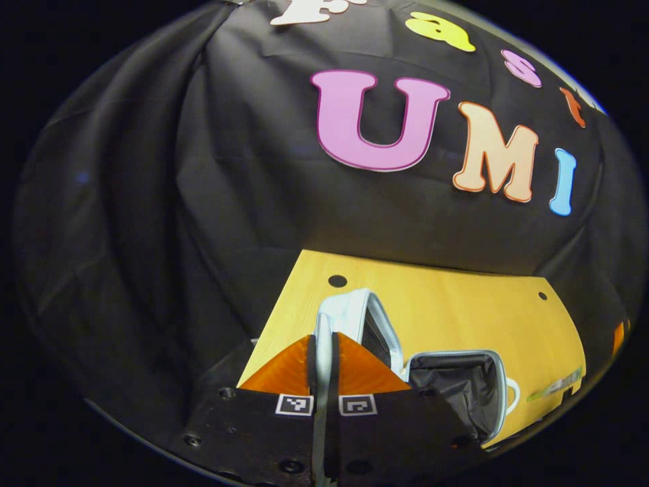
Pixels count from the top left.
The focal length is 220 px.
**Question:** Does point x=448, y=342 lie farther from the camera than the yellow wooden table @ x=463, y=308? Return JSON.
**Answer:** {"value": false}

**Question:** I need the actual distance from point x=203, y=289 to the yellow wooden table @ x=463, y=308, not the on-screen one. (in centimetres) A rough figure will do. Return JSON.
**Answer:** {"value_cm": 84}

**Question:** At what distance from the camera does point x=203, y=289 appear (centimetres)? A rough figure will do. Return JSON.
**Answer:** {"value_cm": 67}

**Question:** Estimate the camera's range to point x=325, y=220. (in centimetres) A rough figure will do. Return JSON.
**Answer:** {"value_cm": 62}

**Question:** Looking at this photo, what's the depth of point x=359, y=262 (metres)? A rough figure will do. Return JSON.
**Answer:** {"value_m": 0.67}

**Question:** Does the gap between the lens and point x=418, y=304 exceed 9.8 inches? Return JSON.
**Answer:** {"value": true}

